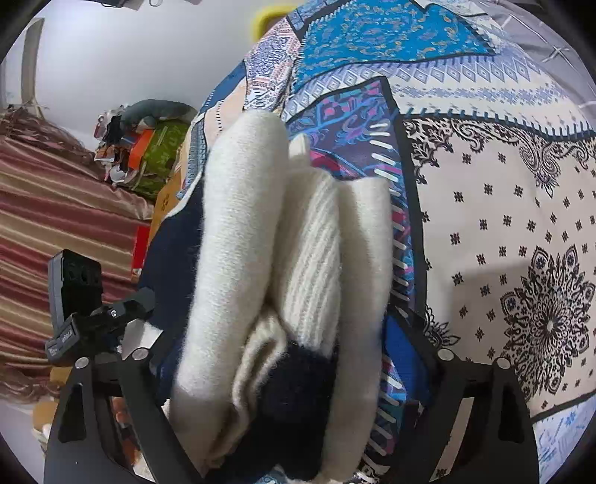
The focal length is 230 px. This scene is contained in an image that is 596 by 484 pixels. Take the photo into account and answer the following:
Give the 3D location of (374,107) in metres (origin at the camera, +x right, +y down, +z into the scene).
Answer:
(0.062, -0.104, 0.140)

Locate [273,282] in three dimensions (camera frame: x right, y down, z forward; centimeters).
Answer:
(-0.6, 1.3, 8.3)

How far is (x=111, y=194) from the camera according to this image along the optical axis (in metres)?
1.454

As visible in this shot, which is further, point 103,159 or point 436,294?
point 103,159

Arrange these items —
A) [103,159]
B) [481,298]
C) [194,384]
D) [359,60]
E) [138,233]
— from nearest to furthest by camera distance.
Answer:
[194,384] → [481,298] → [359,60] → [138,233] → [103,159]

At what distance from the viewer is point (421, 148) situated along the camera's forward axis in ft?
0.370

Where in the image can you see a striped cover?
(56, 223)

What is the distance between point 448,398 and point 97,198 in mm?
2148

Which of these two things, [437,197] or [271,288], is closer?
[271,288]

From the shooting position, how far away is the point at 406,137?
0.117 m

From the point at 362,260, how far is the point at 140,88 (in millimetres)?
1839

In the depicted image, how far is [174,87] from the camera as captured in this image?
1139 millimetres

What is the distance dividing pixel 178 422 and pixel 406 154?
0.570ft

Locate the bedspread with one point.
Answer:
[503, 223]

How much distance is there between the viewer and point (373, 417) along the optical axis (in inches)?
3.34

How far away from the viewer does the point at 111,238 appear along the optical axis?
1368 millimetres

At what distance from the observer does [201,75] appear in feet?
3.558

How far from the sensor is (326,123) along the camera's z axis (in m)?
0.175

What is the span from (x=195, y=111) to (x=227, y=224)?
1787 mm
